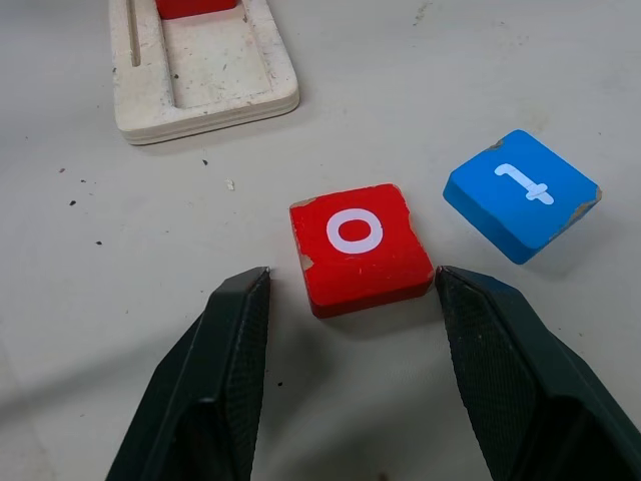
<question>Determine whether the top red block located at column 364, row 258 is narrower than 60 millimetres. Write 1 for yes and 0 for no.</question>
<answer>1</answer>
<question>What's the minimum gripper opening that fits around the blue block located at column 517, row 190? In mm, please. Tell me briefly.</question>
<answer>Maybe 33 millimetres.</answer>
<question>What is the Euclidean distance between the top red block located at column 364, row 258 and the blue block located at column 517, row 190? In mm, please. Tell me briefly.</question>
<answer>My estimate is 52 millimetres.</answer>
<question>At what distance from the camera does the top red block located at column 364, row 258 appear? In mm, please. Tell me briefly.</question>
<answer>102 millimetres or so.</answer>
